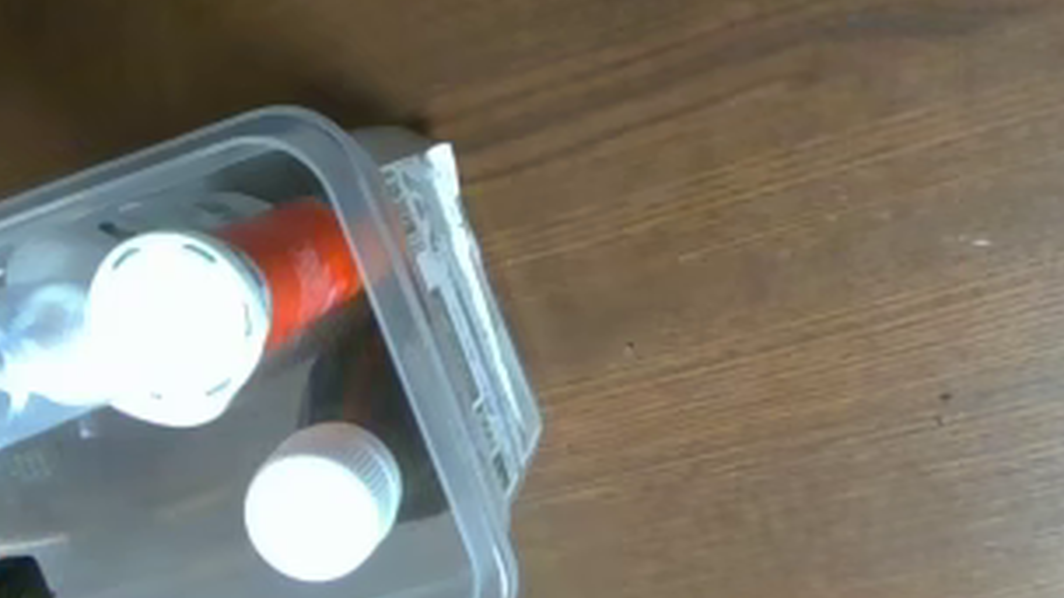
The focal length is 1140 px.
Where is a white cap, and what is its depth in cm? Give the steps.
Location: (323, 494)
Endpoints: (266, 559), (379, 445)
Size in the image = sqrt((379 - 266)^2 + (559 - 445)^2) = 161 px
Physical size ≈ 3.5 cm
Depth = focal length * physical size / size in the image = 1140 * 3.5 / 161 = 24.8 cm
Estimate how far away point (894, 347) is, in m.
0.335
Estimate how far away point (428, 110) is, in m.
0.344
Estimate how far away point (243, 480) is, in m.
0.371
